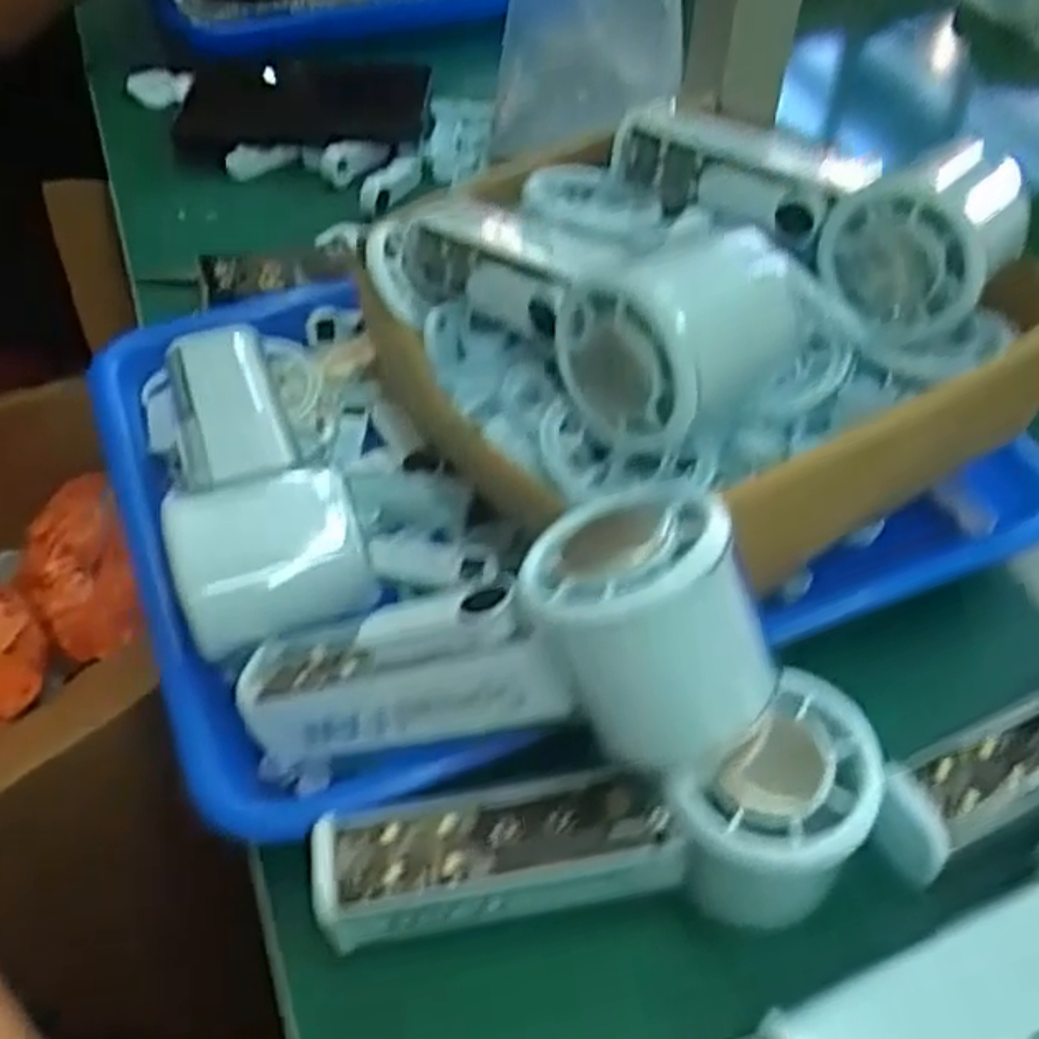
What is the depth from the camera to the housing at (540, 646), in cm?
28.7
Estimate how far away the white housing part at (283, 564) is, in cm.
32.7
